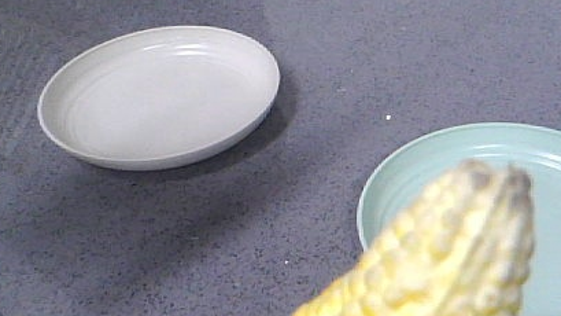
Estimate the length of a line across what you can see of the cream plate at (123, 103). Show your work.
Actual size ≈ 19.8 cm
Edge pixels: (40, 118), (278, 78)
Apparent size = √((278 - 40)² + (118 - 78)²) = 241 px
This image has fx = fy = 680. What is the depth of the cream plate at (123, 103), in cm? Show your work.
Depth = focal length × actual size / apparent size = 680 × 19.8 / 241 = 55.9 cm
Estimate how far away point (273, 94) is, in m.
0.560
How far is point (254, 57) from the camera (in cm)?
61.2
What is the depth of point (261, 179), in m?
0.521
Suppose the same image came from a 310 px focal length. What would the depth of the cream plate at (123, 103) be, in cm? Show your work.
Depth = focal length × actual size / apparent size = 310 × 19.8 / 241 = 25.5 cm
